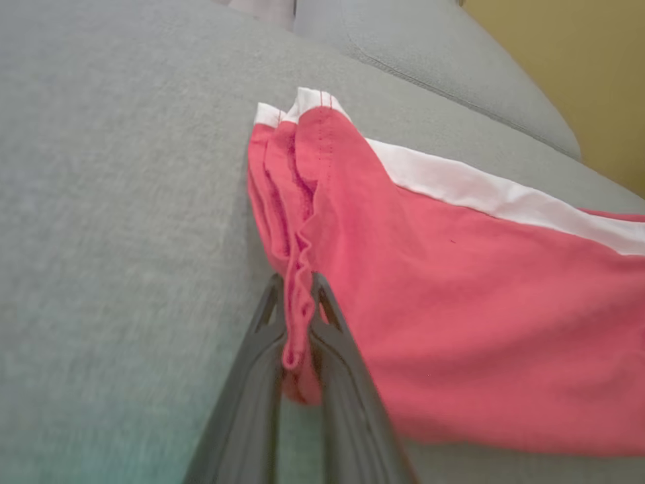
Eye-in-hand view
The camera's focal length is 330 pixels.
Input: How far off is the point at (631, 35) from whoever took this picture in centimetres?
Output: 70.4 centimetres.
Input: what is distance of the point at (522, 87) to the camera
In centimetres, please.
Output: 68.0 centimetres.
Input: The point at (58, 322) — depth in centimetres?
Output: 9.3 centimetres.
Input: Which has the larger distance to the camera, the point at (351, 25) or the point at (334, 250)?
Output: The point at (351, 25).
